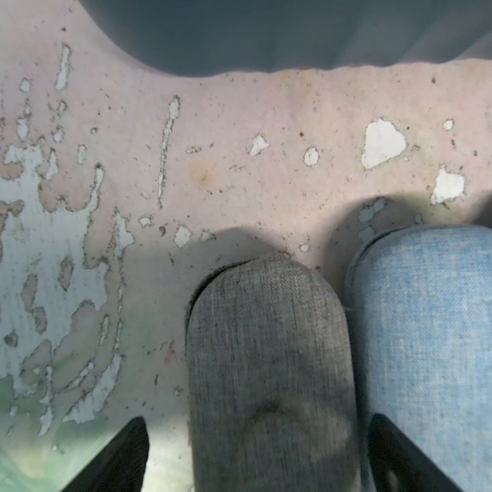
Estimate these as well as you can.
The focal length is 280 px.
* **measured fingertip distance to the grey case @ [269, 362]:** 2.0 cm
